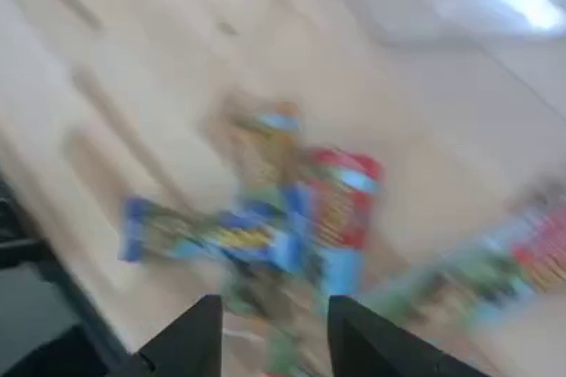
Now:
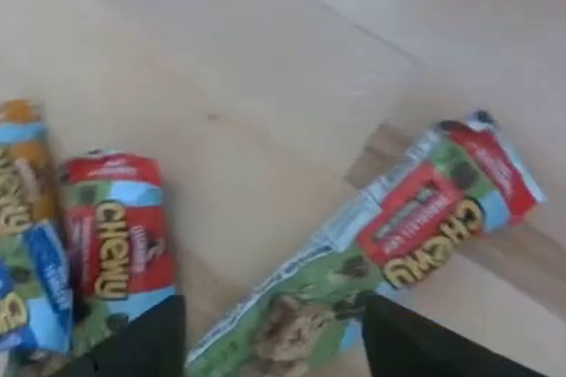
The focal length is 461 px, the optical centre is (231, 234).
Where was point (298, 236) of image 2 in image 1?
[461, 238]
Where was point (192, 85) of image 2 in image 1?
[414, 117]
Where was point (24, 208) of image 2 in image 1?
[275, 171]
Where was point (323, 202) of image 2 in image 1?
[487, 219]
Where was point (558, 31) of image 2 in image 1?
out of view
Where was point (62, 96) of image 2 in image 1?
[316, 103]
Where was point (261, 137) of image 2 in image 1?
[454, 164]
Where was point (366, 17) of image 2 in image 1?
[557, 100]
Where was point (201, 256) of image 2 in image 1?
[384, 234]
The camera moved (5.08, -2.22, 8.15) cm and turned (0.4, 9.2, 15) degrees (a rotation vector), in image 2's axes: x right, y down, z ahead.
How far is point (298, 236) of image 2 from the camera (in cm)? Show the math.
Same point in image 1: (461, 238)
Lens distortion: small
Without the rotation = (461, 238) rotated by (-0.4, -9.2, -15) degrees = (370, 194)
Parallax in x = 370 - 298 = 72 px
Pixels from centre = 370 - 231 = 139 px
Depth = (focal length · move right - pixels from centre · move ahead) / parallax = (461 · 5.08 - 139 · 8.15) / 72 = (2341.88 - 1132.85) / 72 = 1209.03 / 72 = 16.8 cm
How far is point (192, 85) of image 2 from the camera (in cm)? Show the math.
Same point in image 1: (414, 117)
Lens distortion: small
Without the rotation = (414, 117) rotated by (-0.4, -9.2, -15) degrees = (300, 93)
Parallax in x = 300 - 192 = 108 px
Pixels from centre = 300 - 231 = 69 px
Depth = (focal length · move right - pixels from centre · move ahead) / parallax = (461 · 5.08 - 69 · 8.15) / 108 = (2341.88 - 562.35) / 108 = 1779.53 / 108 = 16.5 cm
